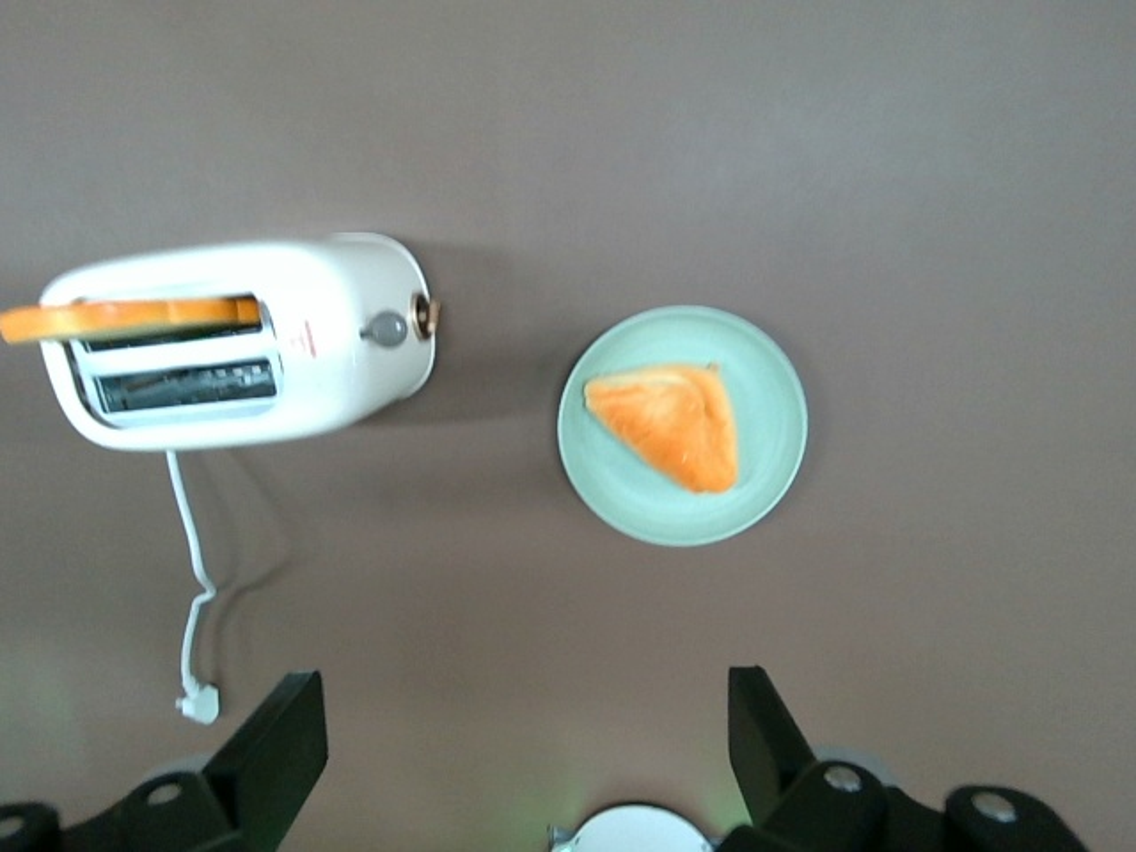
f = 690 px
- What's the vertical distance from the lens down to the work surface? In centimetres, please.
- The camera is 56.5 centimeters above the work surface.
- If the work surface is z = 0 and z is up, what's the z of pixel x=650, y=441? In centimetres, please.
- Measured up from the work surface, pixel x=650, y=441 is at 4.2 centimeters.
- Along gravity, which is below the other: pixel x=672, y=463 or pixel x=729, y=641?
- Of pixel x=672, y=463 and pixel x=729, y=641, pixel x=729, y=641 is lower.
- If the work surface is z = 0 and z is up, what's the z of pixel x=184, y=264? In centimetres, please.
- Measured up from the work surface, pixel x=184, y=264 is at 16.0 centimeters.
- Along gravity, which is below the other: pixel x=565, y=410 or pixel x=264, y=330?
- Of pixel x=565, y=410 and pixel x=264, y=330, pixel x=565, y=410 is lower.
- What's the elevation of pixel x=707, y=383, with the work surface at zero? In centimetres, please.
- Pixel x=707, y=383 is 2.0 centimeters above the work surface.
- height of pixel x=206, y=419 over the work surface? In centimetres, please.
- Measured up from the work surface, pixel x=206, y=419 is at 15.4 centimeters.
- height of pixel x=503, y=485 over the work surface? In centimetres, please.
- Relative to the work surface, the height of pixel x=503, y=485 is 0.0 centimeters.
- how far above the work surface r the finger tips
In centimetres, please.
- The tool tip's height over the work surface is 43.1 centimeters.
